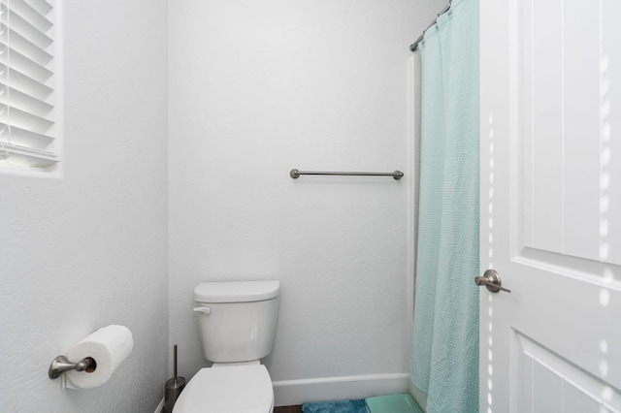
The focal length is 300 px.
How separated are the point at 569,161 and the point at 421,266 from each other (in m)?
0.87

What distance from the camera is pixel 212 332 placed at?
1380 mm

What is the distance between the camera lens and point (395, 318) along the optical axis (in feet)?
5.43

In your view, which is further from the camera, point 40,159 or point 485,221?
point 485,221

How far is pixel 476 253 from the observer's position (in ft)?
3.49

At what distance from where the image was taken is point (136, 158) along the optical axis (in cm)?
119

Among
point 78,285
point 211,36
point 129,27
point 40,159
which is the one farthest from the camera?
point 211,36

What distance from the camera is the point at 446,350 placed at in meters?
1.18

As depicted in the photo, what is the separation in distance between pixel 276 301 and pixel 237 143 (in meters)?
0.81

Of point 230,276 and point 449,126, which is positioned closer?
point 449,126

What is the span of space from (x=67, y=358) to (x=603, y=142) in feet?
4.31

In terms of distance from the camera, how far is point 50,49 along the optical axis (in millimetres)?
743

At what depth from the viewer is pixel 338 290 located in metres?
1.63

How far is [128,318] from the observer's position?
113 centimetres

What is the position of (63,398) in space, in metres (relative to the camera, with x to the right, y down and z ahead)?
(-0.64, 0.50, 0.78)

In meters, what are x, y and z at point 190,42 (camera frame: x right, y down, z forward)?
(-0.60, -0.83, 1.51)

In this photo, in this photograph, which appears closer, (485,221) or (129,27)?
(485,221)

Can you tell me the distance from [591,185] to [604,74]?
8.5 inches

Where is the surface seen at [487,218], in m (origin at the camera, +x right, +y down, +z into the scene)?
(0.54, 0.04, 0.92)

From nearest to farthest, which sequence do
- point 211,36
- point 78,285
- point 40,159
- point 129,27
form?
1. point 40,159
2. point 78,285
3. point 129,27
4. point 211,36

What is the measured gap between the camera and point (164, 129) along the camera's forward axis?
147 cm

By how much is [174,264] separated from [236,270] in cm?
31

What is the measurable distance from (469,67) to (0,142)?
53.5 inches
